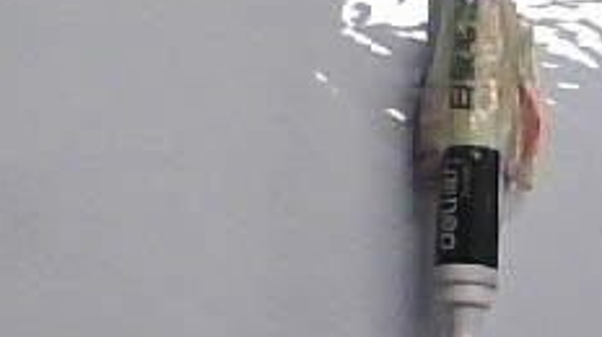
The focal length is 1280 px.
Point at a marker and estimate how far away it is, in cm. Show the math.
Pixel: (476, 19)
Opposite edges: (442, 121), (512, 121)
Size in pixels = 512 - 442 = 70 px
True size ≈ 1.6 cm
Depth = focal length × true size / size in pixels = 1280 × 1.6 / 70 = 29.3 cm
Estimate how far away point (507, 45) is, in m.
0.303
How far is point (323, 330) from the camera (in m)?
0.300
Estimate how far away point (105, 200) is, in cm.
30.6
